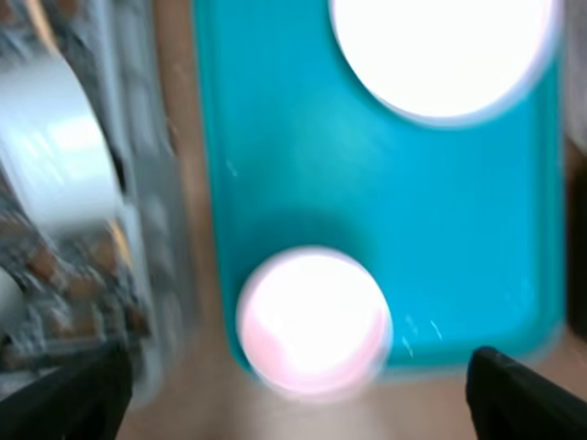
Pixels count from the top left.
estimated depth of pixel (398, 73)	33 cm
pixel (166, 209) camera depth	30 cm
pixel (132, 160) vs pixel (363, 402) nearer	pixel (132, 160)
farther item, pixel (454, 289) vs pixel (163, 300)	pixel (454, 289)
